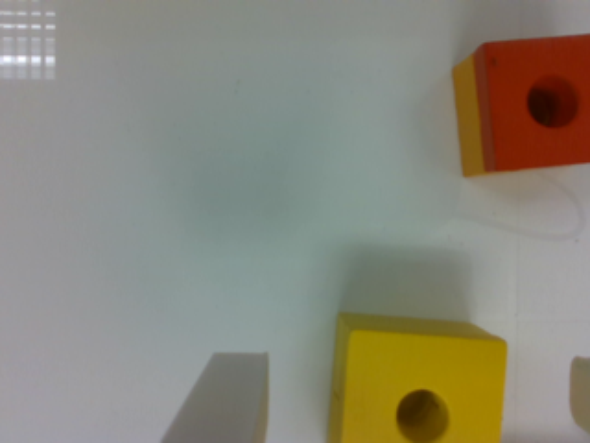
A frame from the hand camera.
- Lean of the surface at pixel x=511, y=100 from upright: 88 degrees
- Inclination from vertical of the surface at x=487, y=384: 88 degrees
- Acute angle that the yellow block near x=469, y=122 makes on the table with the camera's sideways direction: 83 degrees
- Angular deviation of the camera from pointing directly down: 2 degrees
